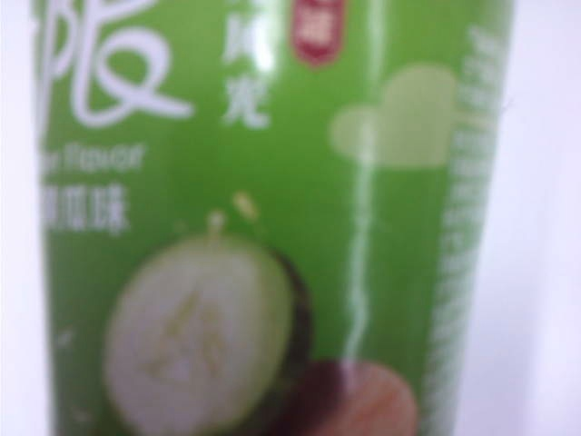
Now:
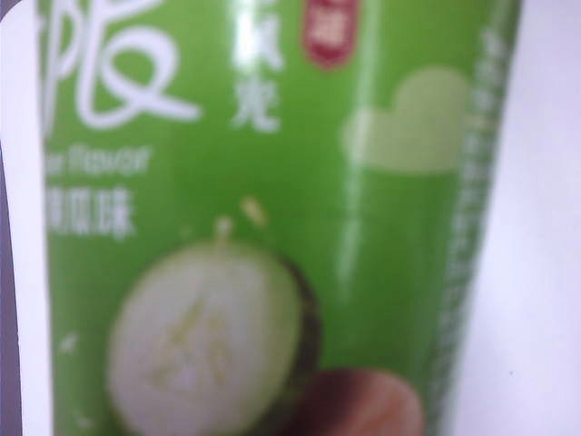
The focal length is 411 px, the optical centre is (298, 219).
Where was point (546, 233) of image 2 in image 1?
out of view
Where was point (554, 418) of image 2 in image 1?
out of view
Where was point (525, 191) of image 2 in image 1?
out of view
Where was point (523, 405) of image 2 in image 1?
out of view
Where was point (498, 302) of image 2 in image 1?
out of view
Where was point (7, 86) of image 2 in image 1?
out of view
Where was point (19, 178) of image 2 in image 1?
out of view
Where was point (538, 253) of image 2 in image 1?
out of view
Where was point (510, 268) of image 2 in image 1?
out of view
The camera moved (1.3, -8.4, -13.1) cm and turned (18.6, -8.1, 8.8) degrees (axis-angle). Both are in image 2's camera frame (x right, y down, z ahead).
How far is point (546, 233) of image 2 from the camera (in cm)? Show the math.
Same point in image 1: out of view, so can't triangulate
Depth ≈ 22.2 cm
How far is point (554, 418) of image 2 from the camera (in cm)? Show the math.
Same point in image 1: out of view, so can't triangulate
Depth ≈ 20.8 cm
